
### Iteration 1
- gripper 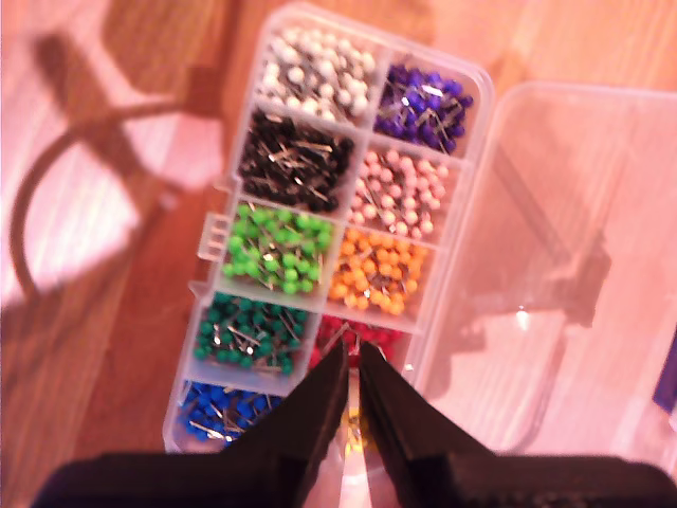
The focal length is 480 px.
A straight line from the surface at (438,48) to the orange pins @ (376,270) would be 2.7 inches long.

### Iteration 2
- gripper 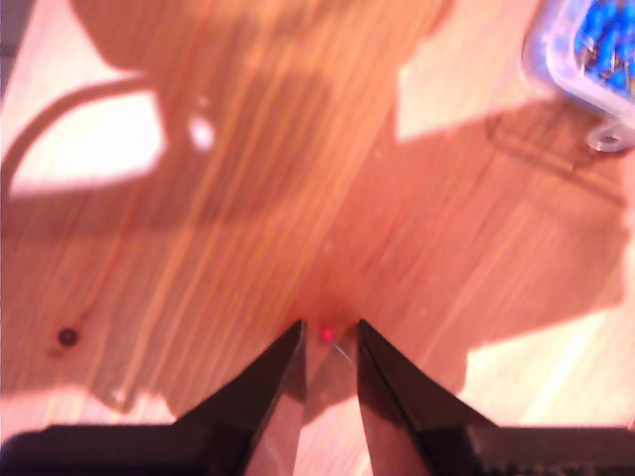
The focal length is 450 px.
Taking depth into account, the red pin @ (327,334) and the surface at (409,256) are 1.3 inches apart.

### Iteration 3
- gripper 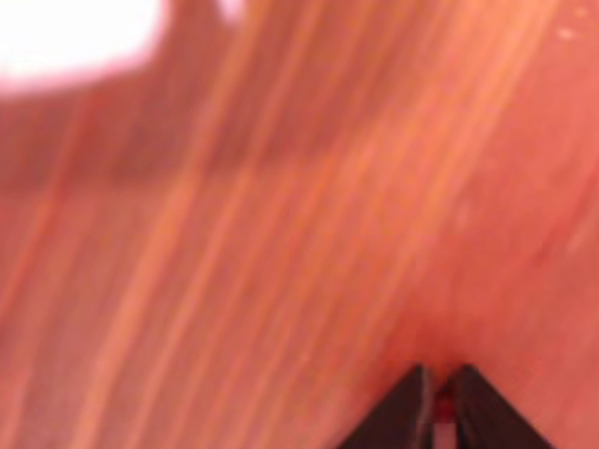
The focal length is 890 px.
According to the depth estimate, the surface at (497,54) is 4.6 inches from the camera.

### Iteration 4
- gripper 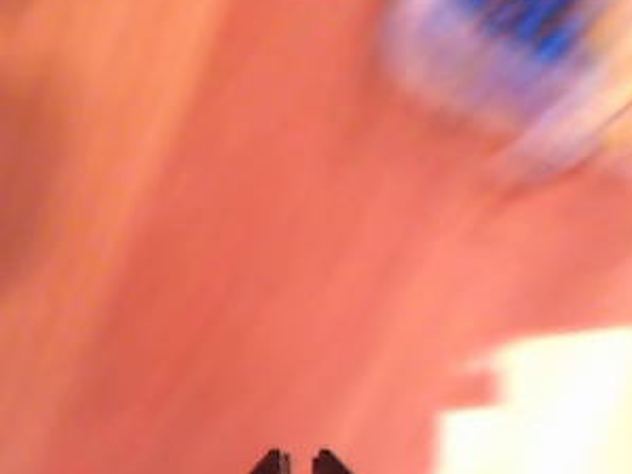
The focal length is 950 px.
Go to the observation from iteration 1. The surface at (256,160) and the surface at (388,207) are 1.6 inches apart.
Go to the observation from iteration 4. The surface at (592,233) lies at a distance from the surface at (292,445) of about 2.5 inches.
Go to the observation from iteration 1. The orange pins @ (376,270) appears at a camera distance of 5.7 inches.
